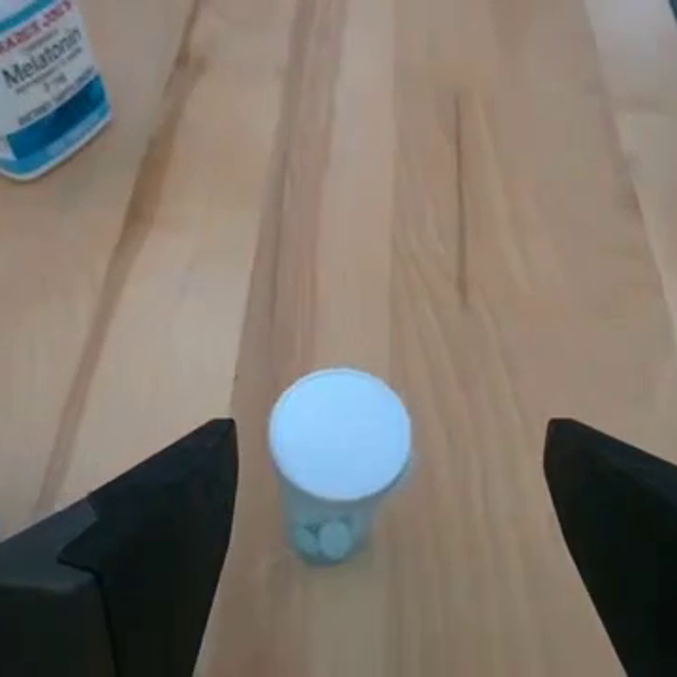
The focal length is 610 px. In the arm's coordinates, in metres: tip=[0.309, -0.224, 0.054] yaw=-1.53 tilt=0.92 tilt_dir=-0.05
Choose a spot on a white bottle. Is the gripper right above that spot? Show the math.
White bottle: pixel (0, 49)
Where the gripper would land: (386, 450)
Error right in the picture ~ -0.107 m
Error up in the picture ~ 0.127 m
Picture right, in the arm's axes = (cos(yaw), sin(yaw)) = (cos(-1.53), sin(-1.53)) = (0.041, -0.999)
Picture up, in the arm's axes = (-sin(yaw), cos(yaw)) = (0.999, 0.041)
Move = error right * picture right + error up * picture up = -0.107 * (0.041, -0.999) + 0.127 * (0.999, 0.041) = (0.122, 0.112) m
Goal = tip + move = (0.309, -0.224) + (0.122, 0.112) = (0.431, -0.112) m
Length of the move = sqrt(0.122**2 + 0.112**2) = 0.166 m
Lined up (within 0.02 m)? 0.166 >= 0.02, so no
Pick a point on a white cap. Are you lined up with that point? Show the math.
White cap: pixel (339, 425)
Where the gripper would land: (386, 450)
Error right in the picture ~ -0.009 m
Error up in the picture ~ 0.004 m
Picture right, in the arm's axes = (cos(yaw), sin(yaw)) = (cos(-1.53), sin(-1.53)) = (0.041, -0.999)
Picture up, in the arm's axes = (-sin(yaw), cos(yaw)) = (0.999, 0.041)
Move = error right * picture right + error up * picture up = -0.009 * (0.041, -0.999) + 0.004 * (0.999, 0.041) = (0.004, 0.009) m
Goal = tip + move = (0.309, -0.224) + (0.004, 0.009) = (0.313, -0.215) m
Length of the move = sqrt(0.004**2 + 0.009**2) = 0.010 m
Lined up (within 0.02 m)? 0.010 < 0.02, so yes
